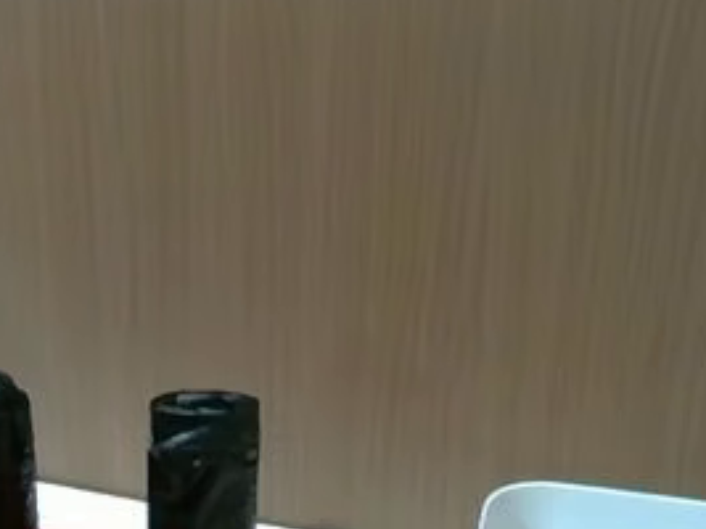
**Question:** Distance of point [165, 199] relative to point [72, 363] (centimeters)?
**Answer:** around 12.9 centimeters

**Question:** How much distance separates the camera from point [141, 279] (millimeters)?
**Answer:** around 615 millimeters

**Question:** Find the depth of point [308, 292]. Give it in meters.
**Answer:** around 0.591 meters

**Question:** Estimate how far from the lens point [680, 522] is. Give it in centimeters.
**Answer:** around 45.7 centimeters

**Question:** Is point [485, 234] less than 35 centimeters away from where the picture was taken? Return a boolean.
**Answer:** false

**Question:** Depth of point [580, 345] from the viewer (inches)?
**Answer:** around 22.0 inches

